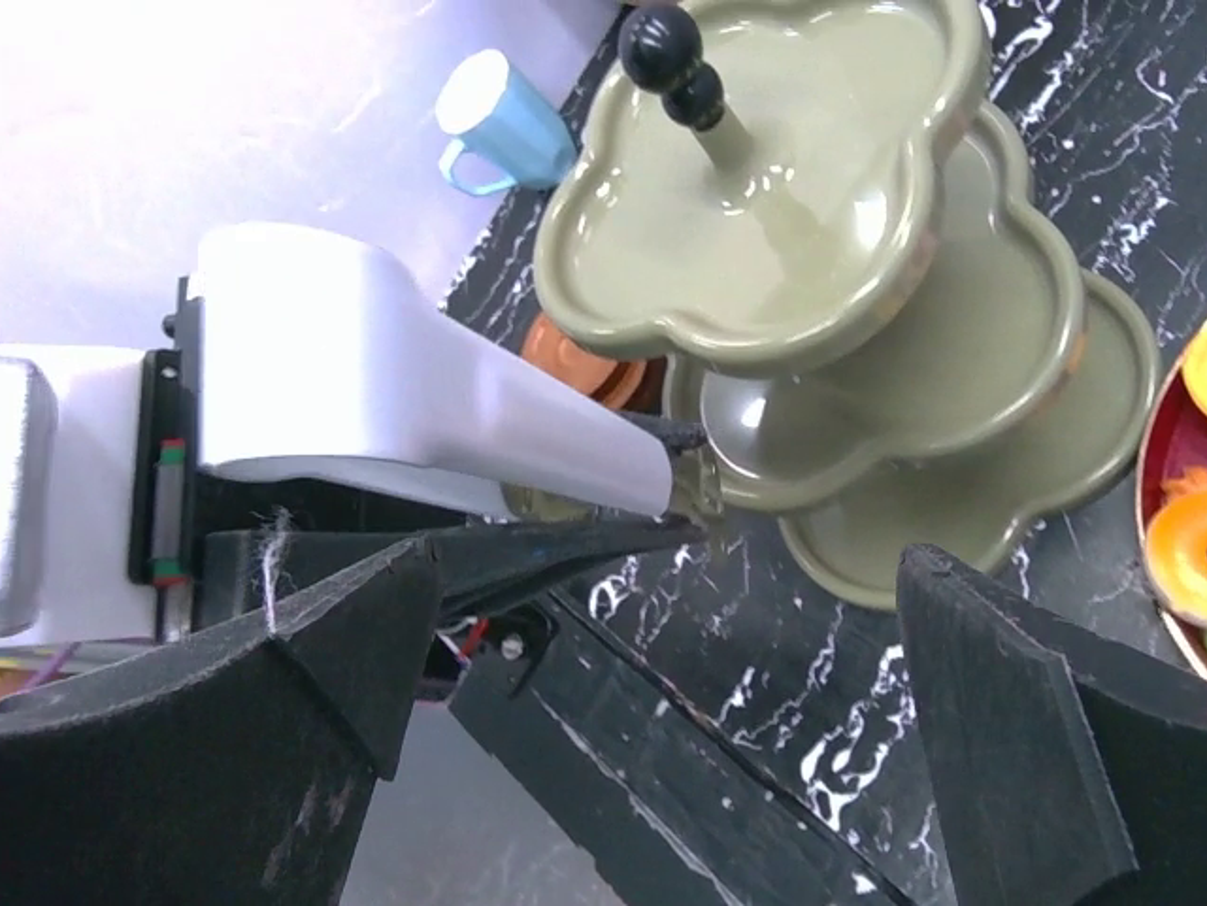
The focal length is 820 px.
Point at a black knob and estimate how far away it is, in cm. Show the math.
Pixel: (661, 38)
Edges: (636, 84), (700, 57)
Apparent size = sqrt((700 - 636)**2 + (84 - 57)**2) = 69 px
Real size ~ 2.4 cm
Distance = focal length * real size / apparent size = 820 * 2.4 / 69 = 28.5 cm
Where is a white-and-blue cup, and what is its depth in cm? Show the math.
Pixel: (500, 121)
Edges: (448, 182), (540, 93)
Apparent size = sqrt((540 - 448)**2 + (182 - 93)**2) = 128 px
Real size ~ 11.4 cm
Distance = focal length * real size / apparent size = 820 * 11.4 / 128 = 73.0 cm
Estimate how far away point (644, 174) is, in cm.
36.6
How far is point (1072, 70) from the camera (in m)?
0.55
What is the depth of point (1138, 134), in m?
0.51
